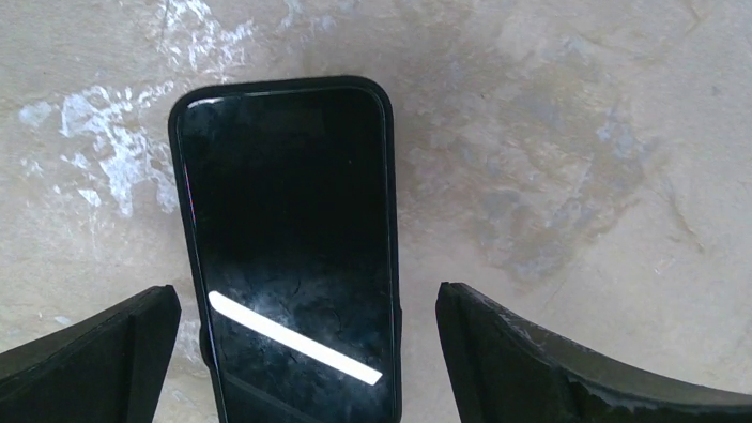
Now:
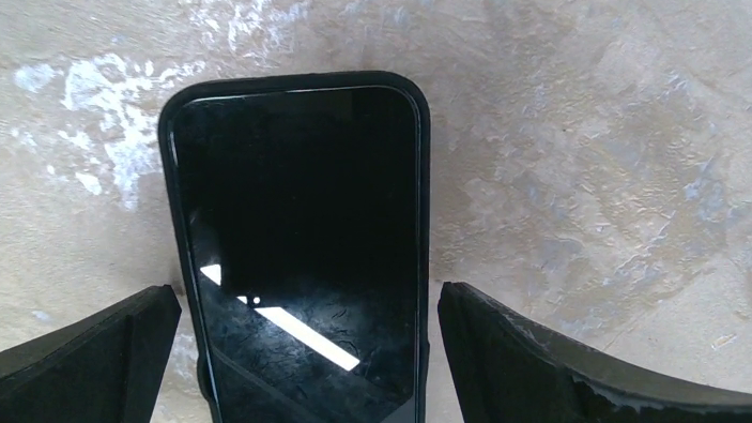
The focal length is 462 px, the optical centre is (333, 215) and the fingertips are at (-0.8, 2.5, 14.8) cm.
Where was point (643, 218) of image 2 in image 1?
[567, 163]
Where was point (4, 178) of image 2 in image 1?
[19, 202]
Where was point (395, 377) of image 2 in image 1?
[373, 341]
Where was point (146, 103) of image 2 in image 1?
[129, 122]
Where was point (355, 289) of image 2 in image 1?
[335, 260]
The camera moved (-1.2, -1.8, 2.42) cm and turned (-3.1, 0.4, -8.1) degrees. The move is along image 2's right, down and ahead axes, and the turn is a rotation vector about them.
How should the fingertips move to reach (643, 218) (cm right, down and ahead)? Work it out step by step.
In image 1: (567, 163)
Lens distortion: small
With the camera's turn undone = (567, 163) rotated by (3.1, -0.4, 8.1) degrees = (571, 171)
Parallax in x = 571 - 643 = -72 px
Pixels from centre = 571 - 333 = 238 px
Depth = (focal length · move right - pixels from centre · move ahead) / parallax = (462 · (-1.2) - 238 · 2.42) / (-72) = (-554.4 - 575.96) / (-72) = -1130.36 / (-72) = 15.7 cm
Right of the camera ≈ 10.7 cm
Down from the camera ≈ 0.1 cm
From the fingertips = (right, down, depth) - fingertips = (10.7, 0.1, 15.7) - (-0.8, 2.5, 14.8) = (11.5, -2.4, 0.9) cm
Between the fingers? no
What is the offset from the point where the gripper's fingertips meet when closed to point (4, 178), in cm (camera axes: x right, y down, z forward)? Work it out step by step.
In image 1: (19, 202)
Lens distortion: small
With the camera's turn undone = (19, 202) rotated by (3.1, -0.4, 8.1) degrees = (19, 132)
Parallax in y = 132 - 178 = -46 px
Pixels from centre = 132 - 215 = -83 px
Depth = (focal length · move down - pixels from centre · move ahead) / parallax = (462 · (-1.8) - (-83) · 2.42) / (-46) = (-831.6 - (-200.86)) / (-46) = -630.74 / (-46) = 13.7 cm
Right of the camera = (x - centre x) · depth / focal length = (4 - 333) · 13.7 / 462 = -9.8 cm
Down from the camera = (y - centre y) · depth / focal length = (178 - 215) · 13.7 / 462 = -1.1 cm
From the fingertips = (right, down, depth) - fingertips = (-9.8, -1.1, 13.7) - (-0.8, 2.5, 14.8) = (-9.0, -3.6, -1.1) cm
Between the fingers? no
